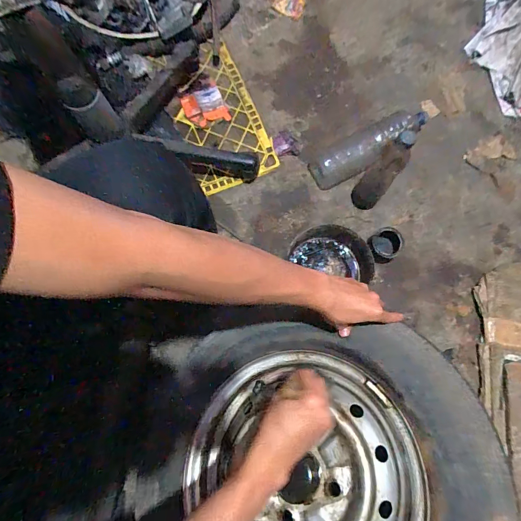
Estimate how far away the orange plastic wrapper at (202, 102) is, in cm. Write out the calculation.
Edge pixels: (185, 116), (224, 101)
Actual span ≈ 10.9 cm
Apparent span = √((224 − 185)² + (116 − 101)²) = 42 px
Focal length ≈ 330 px
Distance from the camera = focal length × actual span ÷ apparent span = 330 × 10.9 ÷ 42 = 85.6 cm
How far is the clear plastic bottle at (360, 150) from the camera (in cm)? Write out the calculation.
Edge pixels: (314, 180), (425, 112)
Actual span ≈ 32.4 cm
Apparent span = √((425 − 314)² + (180 − 112)²) = 130 px
Distance from the camera = focal length × actual span ÷ apparent span = 330 × 32.4 ÷ 130 = 82.2 cm
